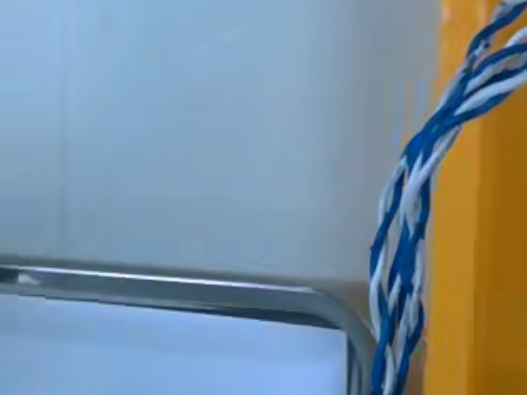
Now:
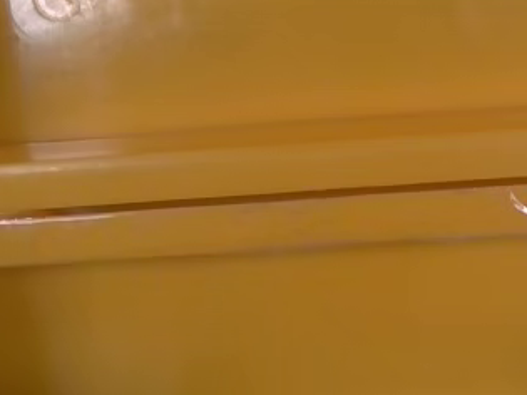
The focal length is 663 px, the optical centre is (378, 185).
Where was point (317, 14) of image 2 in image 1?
out of view
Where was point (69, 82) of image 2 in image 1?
out of view
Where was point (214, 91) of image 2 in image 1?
out of view
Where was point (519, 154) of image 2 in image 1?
out of view
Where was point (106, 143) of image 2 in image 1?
out of view
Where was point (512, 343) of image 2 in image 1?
out of view
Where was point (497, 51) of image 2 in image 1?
out of view
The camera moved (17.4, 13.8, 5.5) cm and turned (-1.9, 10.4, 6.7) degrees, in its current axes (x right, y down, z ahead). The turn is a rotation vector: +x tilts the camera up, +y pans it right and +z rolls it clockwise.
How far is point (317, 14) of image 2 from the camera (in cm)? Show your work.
Same point in image 1: out of view, so can't triangulate
Depth ≈ 26.2 cm
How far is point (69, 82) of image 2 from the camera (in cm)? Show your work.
Same point in image 1: out of view, so can't triangulate
Depth ≈ 26.4 cm
